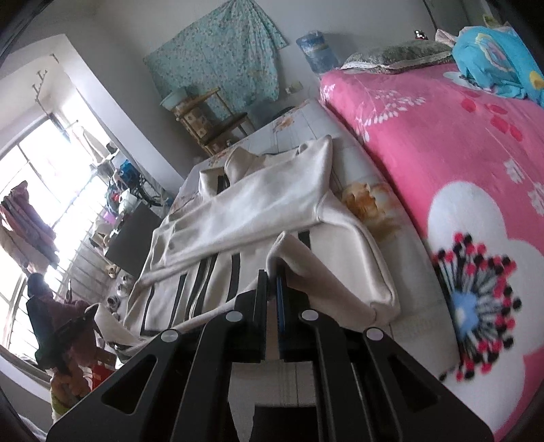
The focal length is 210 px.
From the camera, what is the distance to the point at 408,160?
9.08 inches

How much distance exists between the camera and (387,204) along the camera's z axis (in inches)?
8.84

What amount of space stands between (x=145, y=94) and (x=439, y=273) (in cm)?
234.9

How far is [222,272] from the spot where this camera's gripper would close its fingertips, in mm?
203

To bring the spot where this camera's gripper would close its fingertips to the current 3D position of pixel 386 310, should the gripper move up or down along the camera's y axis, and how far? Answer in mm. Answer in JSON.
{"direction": "down", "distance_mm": 34}

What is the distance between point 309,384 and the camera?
0.513ft

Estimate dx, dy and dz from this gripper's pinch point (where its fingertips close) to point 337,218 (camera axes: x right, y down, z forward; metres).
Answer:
(0.076, -0.044, 0.099)

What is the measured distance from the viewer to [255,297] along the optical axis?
0.093 meters

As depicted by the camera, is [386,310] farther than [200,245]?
No

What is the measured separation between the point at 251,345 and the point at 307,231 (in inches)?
8.93

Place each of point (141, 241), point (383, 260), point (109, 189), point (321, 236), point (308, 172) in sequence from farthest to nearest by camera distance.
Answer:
point (109, 189)
point (141, 241)
point (308, 172)
point (321, 236)
point (383, 260)

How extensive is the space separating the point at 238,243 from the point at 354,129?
1.135 feet

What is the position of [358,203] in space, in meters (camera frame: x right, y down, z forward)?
(0.115, -0.028, 0.252)

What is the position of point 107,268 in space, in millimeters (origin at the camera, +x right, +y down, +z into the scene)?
(-2031, 539, 2008)

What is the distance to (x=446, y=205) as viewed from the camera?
0.532 ft

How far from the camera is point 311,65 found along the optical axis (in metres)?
1.434

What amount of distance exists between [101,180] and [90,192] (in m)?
0.253

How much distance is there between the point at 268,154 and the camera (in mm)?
477

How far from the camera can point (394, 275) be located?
170mm

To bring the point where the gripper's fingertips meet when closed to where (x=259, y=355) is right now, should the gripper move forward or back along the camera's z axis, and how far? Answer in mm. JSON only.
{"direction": "back", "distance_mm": 65}

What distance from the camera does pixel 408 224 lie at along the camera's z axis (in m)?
0.198

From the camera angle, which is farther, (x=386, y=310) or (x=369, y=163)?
(x=369, y=163)

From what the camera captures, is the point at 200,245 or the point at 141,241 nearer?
the point at 200,245

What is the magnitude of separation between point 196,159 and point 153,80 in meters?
1.069

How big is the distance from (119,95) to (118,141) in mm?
504

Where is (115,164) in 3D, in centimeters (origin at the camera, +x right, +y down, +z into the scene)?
(-193.9, -77.0, 203.6)

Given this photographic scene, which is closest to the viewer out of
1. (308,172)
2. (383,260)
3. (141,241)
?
(383,260)
